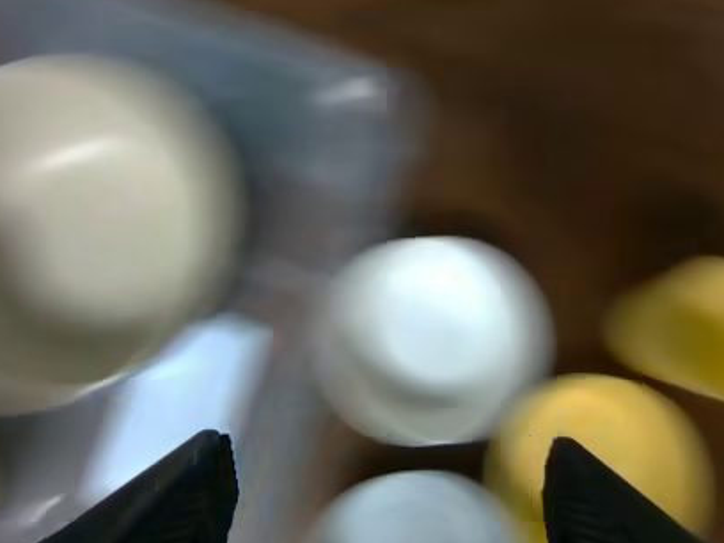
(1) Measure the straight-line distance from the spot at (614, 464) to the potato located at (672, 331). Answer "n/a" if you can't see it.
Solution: n/a
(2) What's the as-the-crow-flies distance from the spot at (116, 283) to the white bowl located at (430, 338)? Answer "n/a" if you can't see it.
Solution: 20.0 cm.
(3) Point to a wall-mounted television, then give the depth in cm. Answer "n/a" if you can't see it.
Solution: n/a
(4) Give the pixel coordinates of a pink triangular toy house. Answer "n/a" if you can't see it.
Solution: n/a
